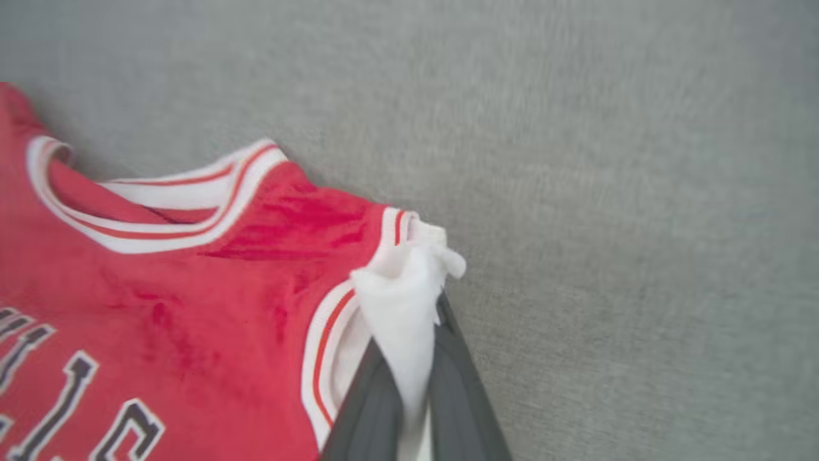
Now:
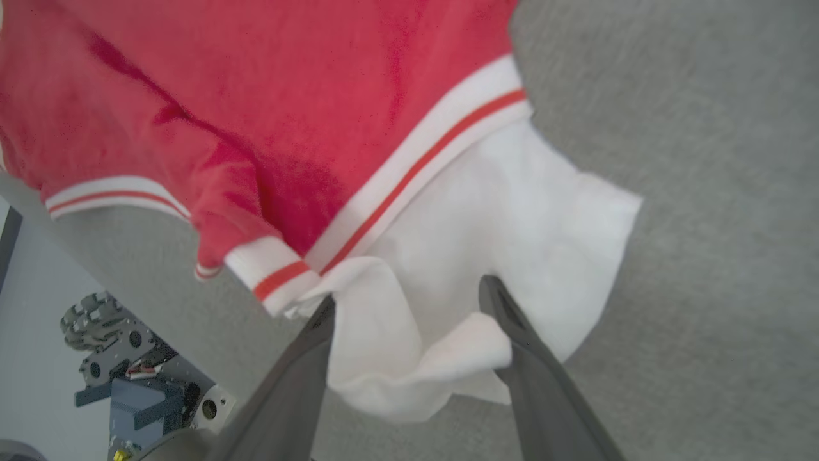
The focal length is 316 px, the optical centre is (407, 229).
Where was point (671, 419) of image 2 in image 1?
out of view
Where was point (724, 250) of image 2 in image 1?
out of view
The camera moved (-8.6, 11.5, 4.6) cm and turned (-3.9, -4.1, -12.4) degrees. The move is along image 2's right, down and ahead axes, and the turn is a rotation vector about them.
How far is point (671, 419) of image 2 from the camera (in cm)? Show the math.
Same point in image 1: out of view, so can't triangulate
Estimated depth ≈ 10.4 cm
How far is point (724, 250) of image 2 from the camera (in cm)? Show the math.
Same point in image 1: out of view, so can't triangulate
Estimated depth ≈ 9.8 cm
